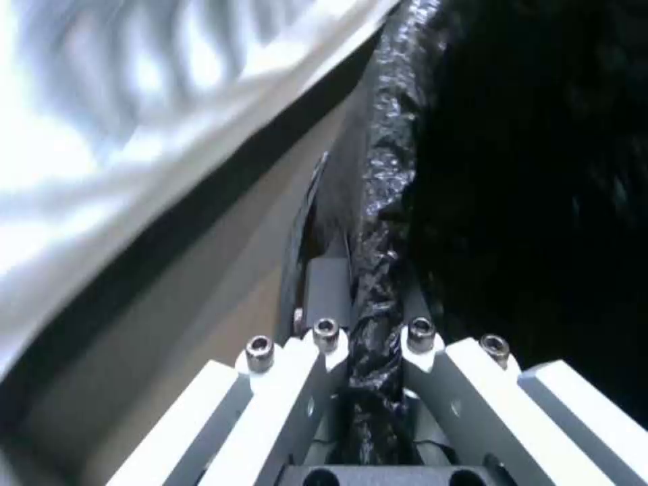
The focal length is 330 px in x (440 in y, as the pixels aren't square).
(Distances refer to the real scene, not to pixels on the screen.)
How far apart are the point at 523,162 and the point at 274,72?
0.339 metres

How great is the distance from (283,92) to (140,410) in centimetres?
44.7

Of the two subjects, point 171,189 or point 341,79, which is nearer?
point 171,189

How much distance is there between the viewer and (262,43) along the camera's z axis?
0.420m

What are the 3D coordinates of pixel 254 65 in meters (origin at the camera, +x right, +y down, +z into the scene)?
(-0.091, -0.171, 0.416)

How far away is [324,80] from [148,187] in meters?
0.343

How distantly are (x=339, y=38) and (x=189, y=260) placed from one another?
37.0cm

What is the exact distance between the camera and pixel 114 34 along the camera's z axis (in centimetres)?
30.4

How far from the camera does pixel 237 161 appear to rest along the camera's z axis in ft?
1.575

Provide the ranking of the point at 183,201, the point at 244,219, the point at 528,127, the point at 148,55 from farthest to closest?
the point at 244,219, the point at 183,201, the point at 148,55, the point at 528,127

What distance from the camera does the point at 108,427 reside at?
0.509 meters

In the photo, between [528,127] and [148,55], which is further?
[148,55]

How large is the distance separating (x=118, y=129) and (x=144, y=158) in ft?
0.108

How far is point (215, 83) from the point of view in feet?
1.279

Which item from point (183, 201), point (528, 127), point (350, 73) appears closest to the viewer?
point (528, 127)

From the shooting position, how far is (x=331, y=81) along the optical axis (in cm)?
61.9

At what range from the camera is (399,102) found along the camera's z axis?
118 millimetres

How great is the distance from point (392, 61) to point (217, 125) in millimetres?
336

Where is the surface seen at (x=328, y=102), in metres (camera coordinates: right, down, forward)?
(0.004, -0.214, 0.657)

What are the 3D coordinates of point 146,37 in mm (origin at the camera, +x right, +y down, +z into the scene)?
(-179, -156, 325)

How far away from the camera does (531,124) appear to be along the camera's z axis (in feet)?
0.608

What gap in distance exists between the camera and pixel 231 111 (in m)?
0.419

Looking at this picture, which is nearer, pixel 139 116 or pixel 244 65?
pixel 139 116
